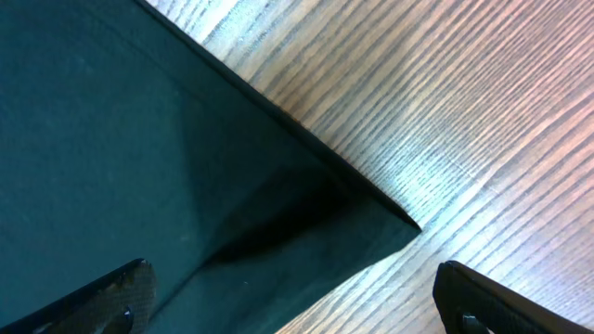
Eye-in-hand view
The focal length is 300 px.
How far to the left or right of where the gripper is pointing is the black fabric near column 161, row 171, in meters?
Around 0.073 m to the left.
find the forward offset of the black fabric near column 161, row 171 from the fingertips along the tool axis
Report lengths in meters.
0.077 m in the pointing direction.
